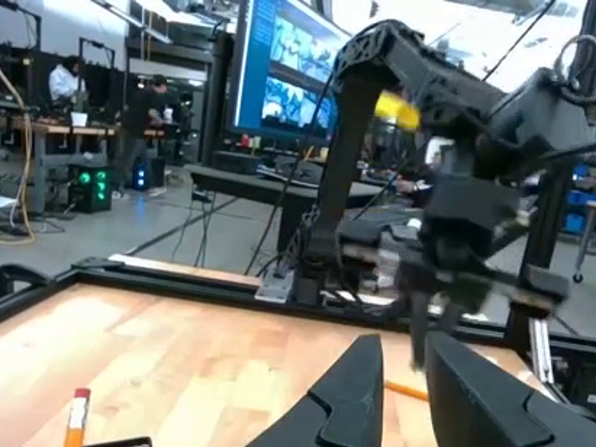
To be in line with the orange pencil located at x=73, y=443, the fingertips should slide 14.7 cm left.
Moving straight along its axis, the tool tip reaches the level of the orange pencil located at x=73, y=443 after 8.5 cm.
On the wrist cam picture, the orange pencil located at x=73, y=443 is away from where the fingers aim, vertically, by 10.2 cm down.
